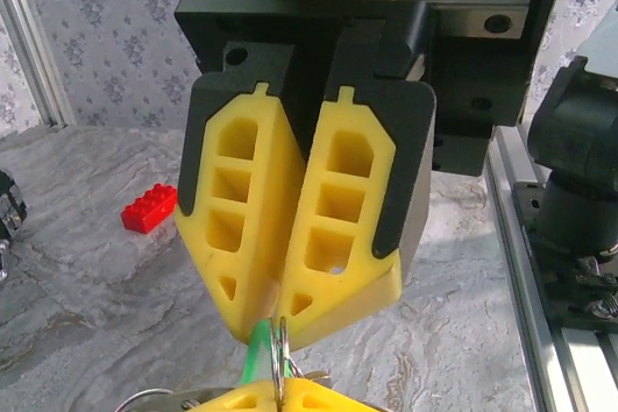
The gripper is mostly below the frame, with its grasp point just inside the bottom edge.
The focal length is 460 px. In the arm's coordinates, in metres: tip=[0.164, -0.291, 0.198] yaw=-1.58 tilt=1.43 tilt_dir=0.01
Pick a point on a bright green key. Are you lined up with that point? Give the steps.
Bright green key: pixel (258, 355)
Where the gripper would land, going straight down: (276, 407)
Error right in the picture ~ -0.004 m
Error up in the picture ~ 0.017 m
Picture right, in the arm's axes = (cos(yaw), sin(yaw)) = (cos(-1.58), sin(-1.58)) = (-0.009, -1.000)
Picture up, in the arm's axes = (-sin(yaw), cos(yaw)) = (1.000, -0.009)
Move = error right * picture right + error up * picture up = -0.004 * (-0.009, -1.000) + 0.017 * (1.000, -0.009) = (0.017, 0.004) m
Target = tip + move = (0.164, -0.291) + (0.017, 0.004) = (0.181, -0.287) m
Length of the move = sqrt(0.017**2 + 0.004**2) = 0.017 m
Lined up (within 0.02 m)? 0.017 < 0.02, so yes
